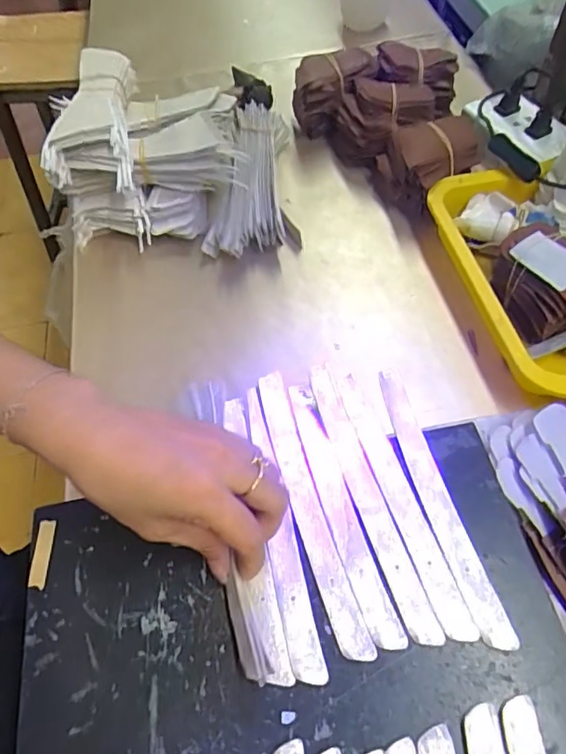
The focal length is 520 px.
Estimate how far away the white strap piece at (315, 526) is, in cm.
33.9
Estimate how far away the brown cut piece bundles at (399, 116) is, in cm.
58.4
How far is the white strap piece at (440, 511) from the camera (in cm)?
33.8
